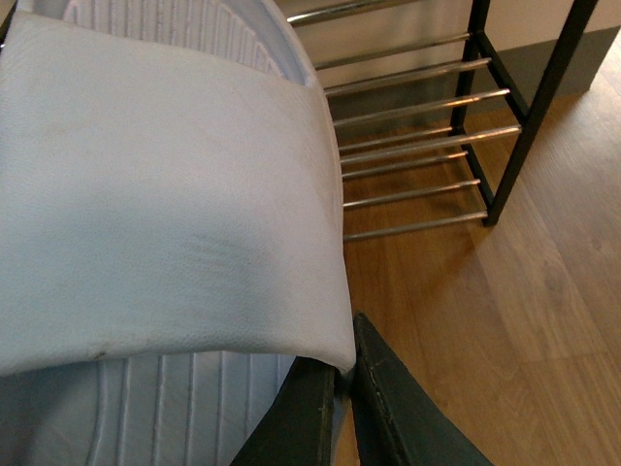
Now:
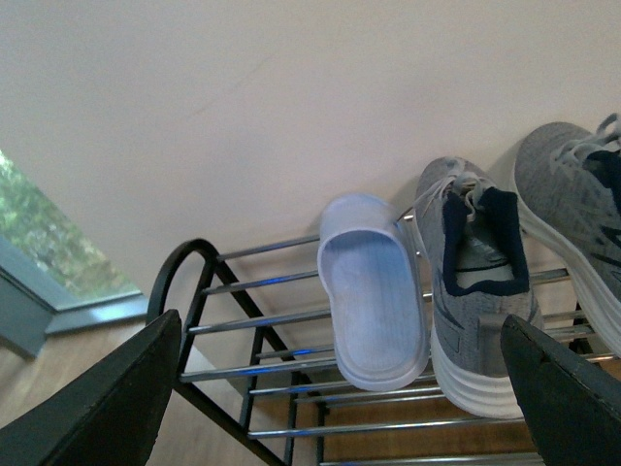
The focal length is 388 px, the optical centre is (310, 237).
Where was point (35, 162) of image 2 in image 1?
out of view
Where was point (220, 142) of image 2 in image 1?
out of view
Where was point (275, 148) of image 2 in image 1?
out of view
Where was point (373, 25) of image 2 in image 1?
out of view
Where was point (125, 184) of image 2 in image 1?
out of view
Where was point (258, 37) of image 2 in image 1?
out of view
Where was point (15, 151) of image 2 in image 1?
out of view
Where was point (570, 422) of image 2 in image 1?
on the gripper
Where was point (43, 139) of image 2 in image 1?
out of view
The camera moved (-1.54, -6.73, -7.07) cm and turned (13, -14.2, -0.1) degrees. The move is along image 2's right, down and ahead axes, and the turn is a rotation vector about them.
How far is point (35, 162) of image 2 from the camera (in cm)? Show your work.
Match in image 1: out of view, so can't triangulate
Depth ≈ 47.7 cm
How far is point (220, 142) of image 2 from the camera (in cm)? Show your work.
Match in image 1: out of view, so can't triangulate
Depth ≈ 44.7 cm
